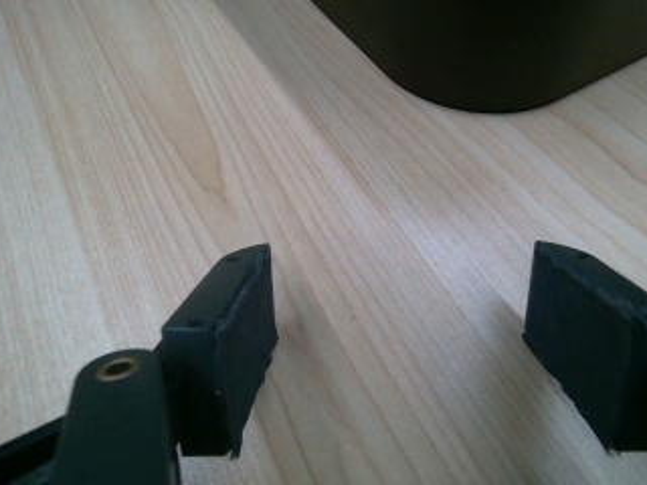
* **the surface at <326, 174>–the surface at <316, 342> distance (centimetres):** 5
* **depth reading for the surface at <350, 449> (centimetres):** 9
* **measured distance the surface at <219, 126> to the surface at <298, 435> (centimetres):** 10
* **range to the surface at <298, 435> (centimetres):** 9
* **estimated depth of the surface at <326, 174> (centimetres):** 13
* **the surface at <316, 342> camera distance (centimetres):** 11
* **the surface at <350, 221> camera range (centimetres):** 12
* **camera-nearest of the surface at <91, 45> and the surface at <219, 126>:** surface at <219, 126>
